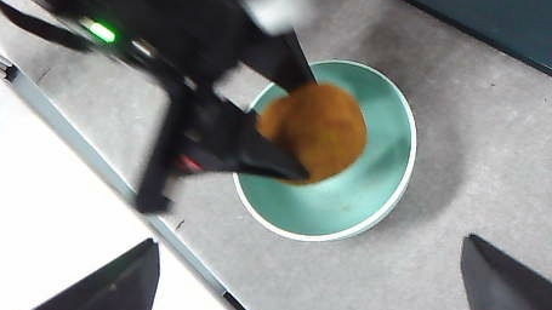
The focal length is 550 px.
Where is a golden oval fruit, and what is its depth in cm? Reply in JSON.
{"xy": [311, 131], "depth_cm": 29.0}
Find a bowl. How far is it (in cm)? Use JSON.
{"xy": [381, 178], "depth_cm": 36.5}
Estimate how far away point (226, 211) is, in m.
0.404
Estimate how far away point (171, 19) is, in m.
0.205
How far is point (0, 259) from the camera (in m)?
0.447
